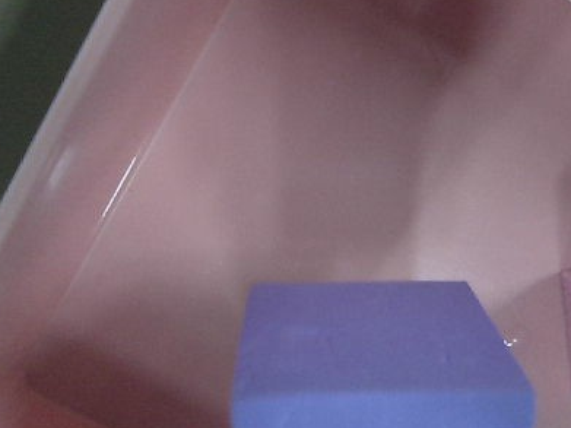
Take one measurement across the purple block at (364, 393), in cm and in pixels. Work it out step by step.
Actual span ~ 5.5 cm
Opposite edges: (234, 393), (532, 393)
Apparent span = 532 - 234 = 298 px
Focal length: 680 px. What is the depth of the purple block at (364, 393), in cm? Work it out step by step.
Distance = focal length * actual span / apparent span = 680 * 5.5 / 298 = 12.6 cm
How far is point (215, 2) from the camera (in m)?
0.208
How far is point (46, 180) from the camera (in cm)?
14.3
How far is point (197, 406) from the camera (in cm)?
25.7
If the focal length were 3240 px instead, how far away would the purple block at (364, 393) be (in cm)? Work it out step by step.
Distance = focal length * actual span / apparent span = 3240 * 5.5 / 298 = 59.8 cm
